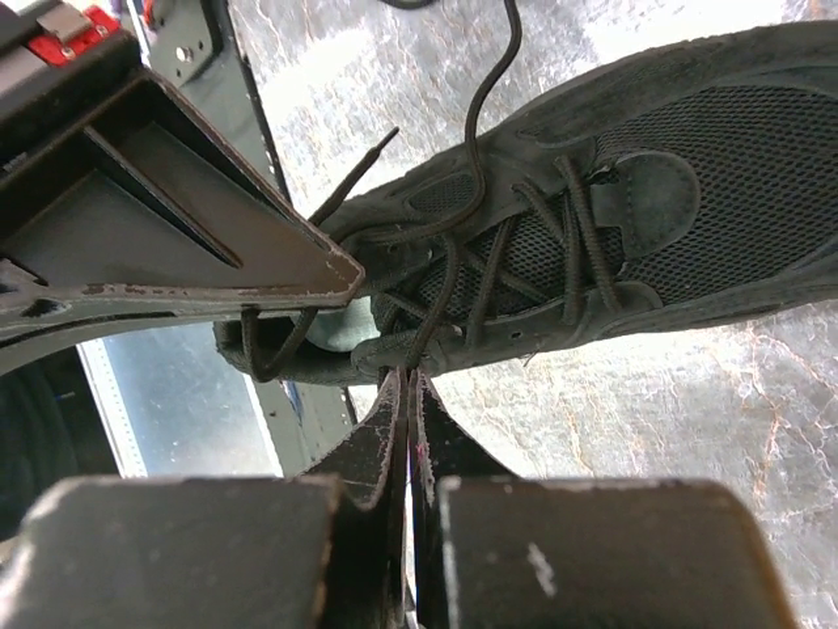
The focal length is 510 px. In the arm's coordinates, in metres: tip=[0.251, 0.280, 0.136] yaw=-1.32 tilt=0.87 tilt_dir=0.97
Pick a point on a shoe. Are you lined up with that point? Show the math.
Shoe: pixel (659, 197)
Spot straight below the gripper: (452, 366)
Offset right in the image ~ 0.052 m
Offset up in the image ~ 0.053 m
Image right, in the arm's axes = (cos(yaw), sin(yaw)) = (cos(-1.32), sin(-1.32)) = (0.248, -0.969)
Image up, in the arm's axes = (-sin(yaw), cos(yaw)) = (0.969, 0.248)
Move = offset right * image right + offset up * image up = 0.052 * (0.248, -0.969) + 0.053 * (0.969, 0.248) = (0.064, -0.037) m
Target = tip + move = (0.251, 0.280) + (0.064, -0.037) = (0.315, 0.243) m
Length of the move = sqrt(0.064**2 + (-0.037)**2) = 0.074 m
Lined up (within 0.02 m)? 0.074 >= 0.02, so no
